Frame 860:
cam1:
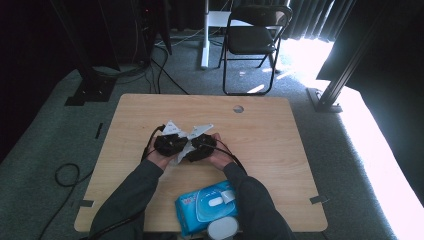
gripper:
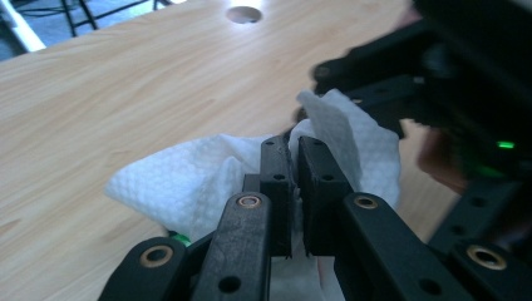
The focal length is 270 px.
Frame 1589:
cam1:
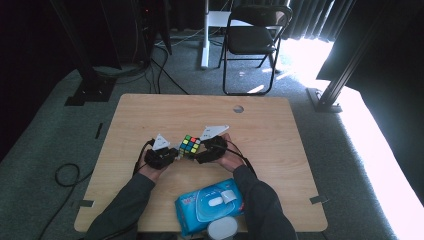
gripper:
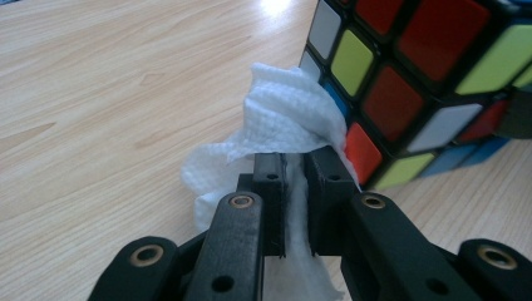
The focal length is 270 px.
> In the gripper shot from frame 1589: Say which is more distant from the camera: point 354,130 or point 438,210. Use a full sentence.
In terms of distance to the camera, between point 354,130 and point 438,210 the larger belongs to point 438,210.
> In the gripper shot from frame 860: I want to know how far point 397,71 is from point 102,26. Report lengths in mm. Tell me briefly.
Point 397,71 and point 102,26 sit about 1534 mm from each other.
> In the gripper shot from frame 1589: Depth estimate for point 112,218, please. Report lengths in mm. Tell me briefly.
Point 112,218 appears at a camera distance of 149 mm.
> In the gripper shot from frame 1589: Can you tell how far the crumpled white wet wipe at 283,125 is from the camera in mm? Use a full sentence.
The depth at the crumpled white wet wipe at 283,125 is 92 mm.
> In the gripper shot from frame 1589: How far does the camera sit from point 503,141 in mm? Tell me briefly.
Point 503,141 has a depth from the camera of 89 mm.
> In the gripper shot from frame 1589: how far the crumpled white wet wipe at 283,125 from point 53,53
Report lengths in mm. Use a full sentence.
The crumpled white wet wipe at 283,125 and point 53,53 sit about 248 mm from each other.
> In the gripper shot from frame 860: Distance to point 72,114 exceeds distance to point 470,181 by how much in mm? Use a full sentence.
Seen from the camera, point 72,114 lies further off than point 470,181 by about 162 mm.
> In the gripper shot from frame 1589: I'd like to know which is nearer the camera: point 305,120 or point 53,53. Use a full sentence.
Of point 305,120 and point 53,53, nearest the camera position is point 305,120.
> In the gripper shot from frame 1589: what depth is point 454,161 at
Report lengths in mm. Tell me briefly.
The depth of point 454,161 is 88 mm.
